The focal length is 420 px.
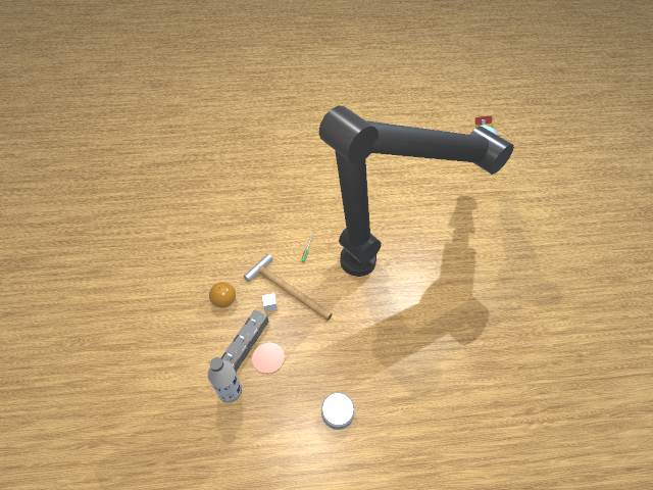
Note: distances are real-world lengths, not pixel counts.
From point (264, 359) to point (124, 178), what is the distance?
973 mm

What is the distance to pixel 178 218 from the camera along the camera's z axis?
1499mm

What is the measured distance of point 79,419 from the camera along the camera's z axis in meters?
1.067

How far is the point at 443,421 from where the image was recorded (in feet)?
3.502

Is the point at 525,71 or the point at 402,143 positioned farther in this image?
the point at 525,71

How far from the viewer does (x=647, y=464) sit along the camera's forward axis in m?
1.006

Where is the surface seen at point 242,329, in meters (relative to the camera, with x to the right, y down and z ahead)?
(-0.240, 0.240, 1.184)

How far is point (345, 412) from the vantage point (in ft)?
3.429

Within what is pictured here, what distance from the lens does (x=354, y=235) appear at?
1.207 meters

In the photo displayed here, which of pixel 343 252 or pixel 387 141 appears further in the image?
pixel 343 252

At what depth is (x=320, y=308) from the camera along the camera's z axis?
1242 millimetres

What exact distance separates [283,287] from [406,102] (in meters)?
1.169

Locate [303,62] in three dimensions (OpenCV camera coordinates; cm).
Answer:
(-12.1, -96.3, 219.5)

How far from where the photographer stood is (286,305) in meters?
1.277

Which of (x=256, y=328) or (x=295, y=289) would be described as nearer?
(x=256, y=328)

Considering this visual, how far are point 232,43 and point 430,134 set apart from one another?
5.812ft

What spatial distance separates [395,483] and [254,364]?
463 mm
